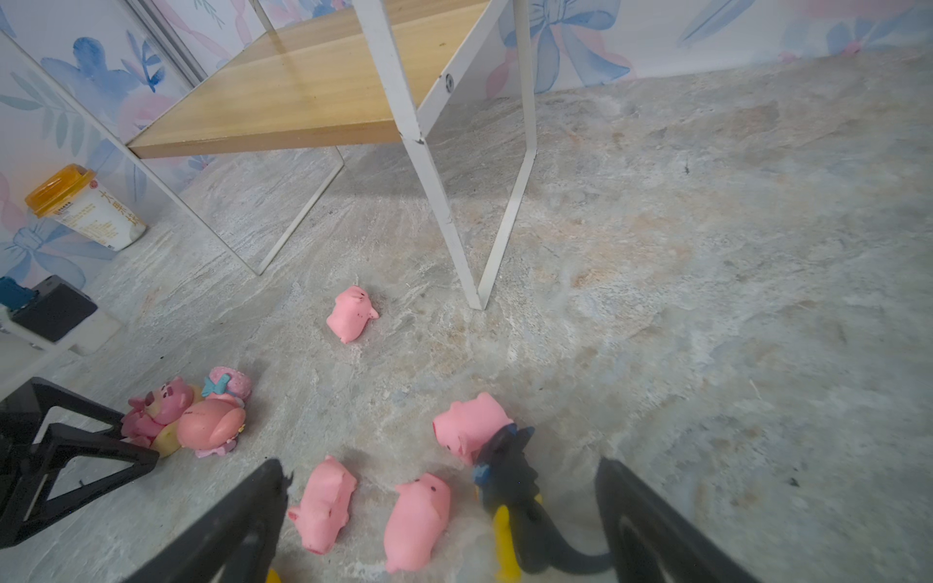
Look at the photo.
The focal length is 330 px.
Q: Of the black-and-yellow creature and the pig, which has the smaller depth? Reply in plain English.
A: Depth-wise, of the black-and-yellow creature and the pig, the nearer is the black-and-yellow creature.
Q: For my lab report, what is the width of the pig? Reply in plain English.
A: The pig measures 1.3 in across.
